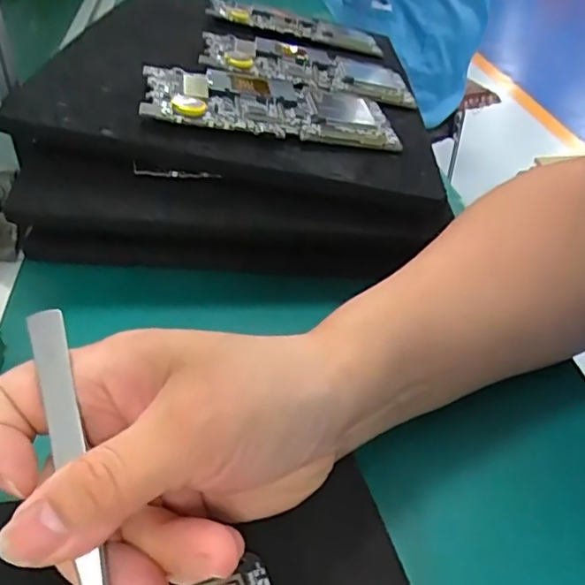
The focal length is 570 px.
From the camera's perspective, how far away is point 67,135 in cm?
30.7

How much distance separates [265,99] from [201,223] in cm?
10.3

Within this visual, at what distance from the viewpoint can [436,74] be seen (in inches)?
41.75

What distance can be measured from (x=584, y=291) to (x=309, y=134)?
6.81 inches

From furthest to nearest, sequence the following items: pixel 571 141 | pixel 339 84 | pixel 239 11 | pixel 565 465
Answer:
pixel 571 141
pixel 239 11
pixel 339 84
pixel 565 465

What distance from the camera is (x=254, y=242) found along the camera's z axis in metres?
0.320

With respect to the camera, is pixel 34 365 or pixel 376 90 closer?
pixel 34 365

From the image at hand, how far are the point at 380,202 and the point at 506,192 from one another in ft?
0.219

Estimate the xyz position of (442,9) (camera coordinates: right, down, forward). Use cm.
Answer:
(27.4, -51.8, 103.8)

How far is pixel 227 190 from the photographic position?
1.049 ft

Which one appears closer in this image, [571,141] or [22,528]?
[22,528]

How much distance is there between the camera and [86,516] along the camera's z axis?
153 millimetres

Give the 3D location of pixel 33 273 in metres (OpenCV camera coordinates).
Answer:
(-0.152, -0.011, 0.332)

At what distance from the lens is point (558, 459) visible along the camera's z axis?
0.866 feet

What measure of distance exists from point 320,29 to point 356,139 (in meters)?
0.220

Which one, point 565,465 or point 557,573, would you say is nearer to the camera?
point 557,573

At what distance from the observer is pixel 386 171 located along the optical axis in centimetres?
33.2

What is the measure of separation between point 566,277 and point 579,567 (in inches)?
4.96

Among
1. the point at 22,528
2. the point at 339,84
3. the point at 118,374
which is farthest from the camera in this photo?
the point at 339,84

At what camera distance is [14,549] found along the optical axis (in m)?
0.152

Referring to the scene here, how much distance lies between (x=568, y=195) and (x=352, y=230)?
11.3 centimetres

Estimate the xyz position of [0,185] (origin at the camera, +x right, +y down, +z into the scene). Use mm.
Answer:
(-175, -64, 340)

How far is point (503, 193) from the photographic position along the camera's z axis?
301 millimetres
